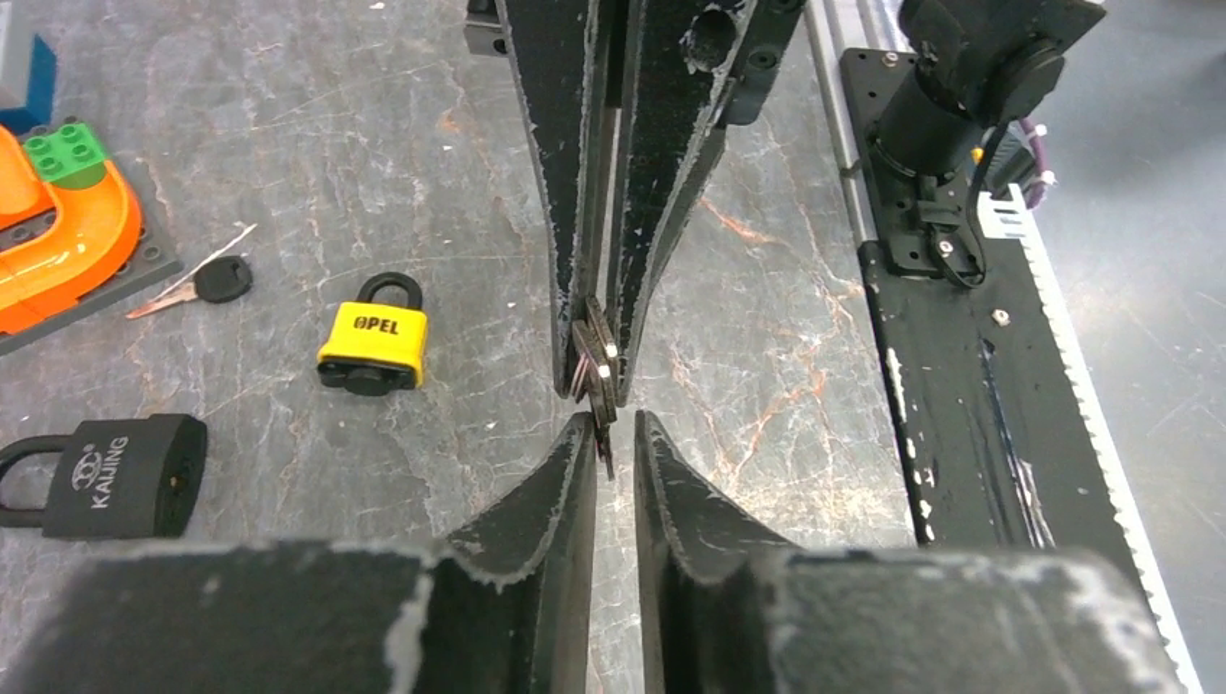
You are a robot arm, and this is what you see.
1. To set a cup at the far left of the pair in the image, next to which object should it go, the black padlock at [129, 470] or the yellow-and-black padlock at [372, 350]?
The black padlock
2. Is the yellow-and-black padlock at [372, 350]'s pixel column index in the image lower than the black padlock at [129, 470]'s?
No
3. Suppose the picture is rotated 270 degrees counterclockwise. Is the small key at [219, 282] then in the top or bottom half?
Top
